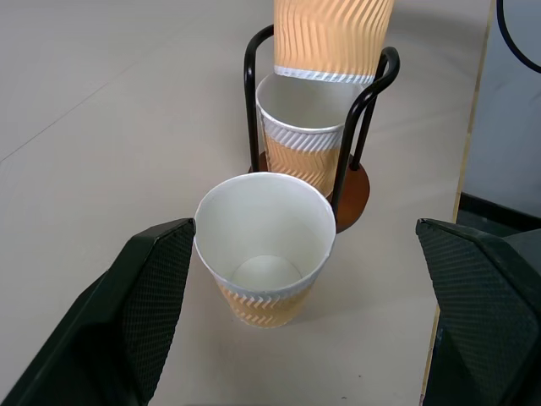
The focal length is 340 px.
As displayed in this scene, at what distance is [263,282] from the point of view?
24.1 centimetres

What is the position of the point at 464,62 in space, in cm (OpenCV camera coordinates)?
(24.5, -18.0, 41.4)

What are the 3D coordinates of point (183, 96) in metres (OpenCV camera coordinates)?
(-0.100, -0.123, 0.379)

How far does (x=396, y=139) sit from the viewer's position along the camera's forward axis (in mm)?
335

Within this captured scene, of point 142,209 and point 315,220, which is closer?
point 315,220

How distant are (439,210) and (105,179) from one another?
0.300 metres

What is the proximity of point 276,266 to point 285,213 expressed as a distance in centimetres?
5.5

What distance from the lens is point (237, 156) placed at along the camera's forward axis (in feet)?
1.052

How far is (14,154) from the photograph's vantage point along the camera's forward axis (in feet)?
1.072

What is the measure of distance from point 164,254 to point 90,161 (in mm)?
286

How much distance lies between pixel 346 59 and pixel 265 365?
18.7 cm

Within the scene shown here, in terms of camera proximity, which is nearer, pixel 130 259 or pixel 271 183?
pixel 130 259

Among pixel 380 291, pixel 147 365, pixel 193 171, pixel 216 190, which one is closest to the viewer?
pixel 147 365

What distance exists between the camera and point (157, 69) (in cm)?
41.3

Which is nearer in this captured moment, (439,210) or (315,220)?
(315,220)

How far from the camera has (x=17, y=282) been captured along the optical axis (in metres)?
0.248

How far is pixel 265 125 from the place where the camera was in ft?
0.676

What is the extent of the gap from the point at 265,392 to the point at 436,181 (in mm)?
229

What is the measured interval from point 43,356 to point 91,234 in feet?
0.792

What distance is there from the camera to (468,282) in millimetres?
78

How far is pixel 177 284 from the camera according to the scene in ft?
0.297

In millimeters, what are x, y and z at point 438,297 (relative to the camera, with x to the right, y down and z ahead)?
(47, 26, 93)

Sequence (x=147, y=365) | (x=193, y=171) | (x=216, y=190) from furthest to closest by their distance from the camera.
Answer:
(x=193, y=171)
(x=216, y=190)
(x=147, y=365)
